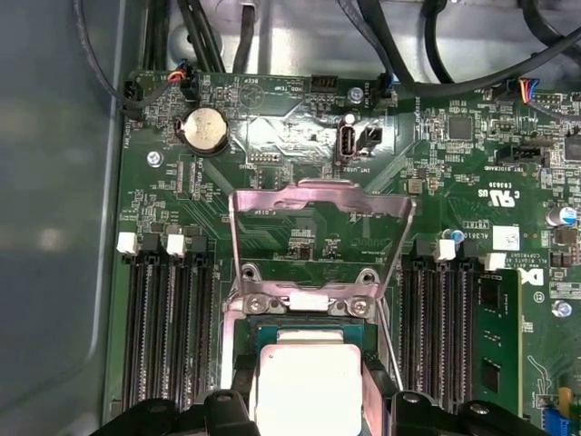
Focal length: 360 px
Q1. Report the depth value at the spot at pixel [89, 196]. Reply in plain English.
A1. It's 14.9 centimetres away.

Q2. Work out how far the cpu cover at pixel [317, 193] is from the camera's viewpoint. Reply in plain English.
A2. Close to 16.6 centimetres.

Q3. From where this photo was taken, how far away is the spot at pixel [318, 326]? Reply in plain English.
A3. I'd estimate 15.5 centimetres.

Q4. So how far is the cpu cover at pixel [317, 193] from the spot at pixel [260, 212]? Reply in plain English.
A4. I'd say 2.8 centimetres.

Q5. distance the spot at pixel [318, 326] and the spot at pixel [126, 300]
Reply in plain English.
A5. About 8.7 centimetres apart.

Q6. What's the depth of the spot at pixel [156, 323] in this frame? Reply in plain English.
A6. Somewhere near 16.2 centimetres.

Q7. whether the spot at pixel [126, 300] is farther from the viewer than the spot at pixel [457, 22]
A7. no

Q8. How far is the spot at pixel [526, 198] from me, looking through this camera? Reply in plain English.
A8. 17.3 centimetres from the camera.

